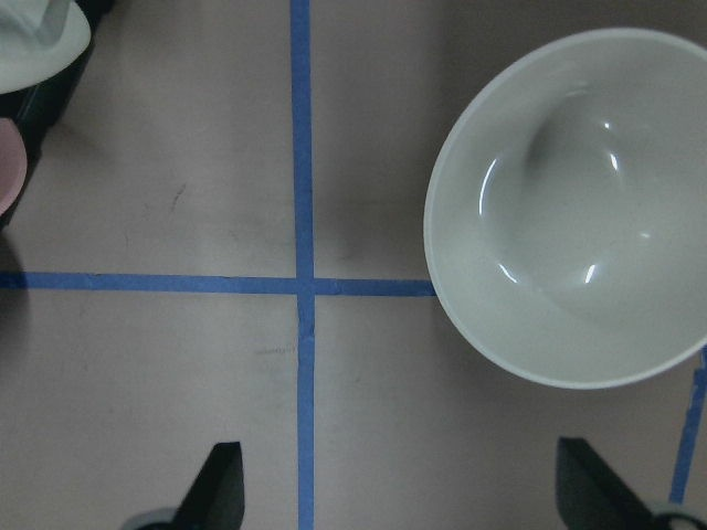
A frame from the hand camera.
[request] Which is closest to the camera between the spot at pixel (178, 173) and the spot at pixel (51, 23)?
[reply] The spot at pixel (51, 23) is nearer.
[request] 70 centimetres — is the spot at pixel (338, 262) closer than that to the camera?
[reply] Yes.
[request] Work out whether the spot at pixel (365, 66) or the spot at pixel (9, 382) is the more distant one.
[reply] The spot at pixel (9, 382), I'd say.
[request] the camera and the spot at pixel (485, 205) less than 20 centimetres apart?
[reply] No.
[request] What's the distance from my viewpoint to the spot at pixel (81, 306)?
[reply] 31.5 centimetres from the camera.
